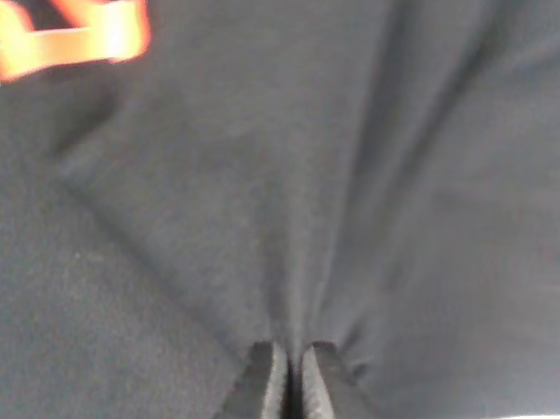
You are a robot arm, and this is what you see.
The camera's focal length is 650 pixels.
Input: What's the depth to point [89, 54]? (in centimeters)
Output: around 19.4 cm
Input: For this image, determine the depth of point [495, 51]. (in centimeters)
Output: around 21.2 cm
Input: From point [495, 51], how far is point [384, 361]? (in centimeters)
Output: around 11.2 cm
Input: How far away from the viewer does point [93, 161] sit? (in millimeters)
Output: around 201 mm
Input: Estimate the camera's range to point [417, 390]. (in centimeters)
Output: around 24.0 cm
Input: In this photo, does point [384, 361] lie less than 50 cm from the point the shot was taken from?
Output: yes
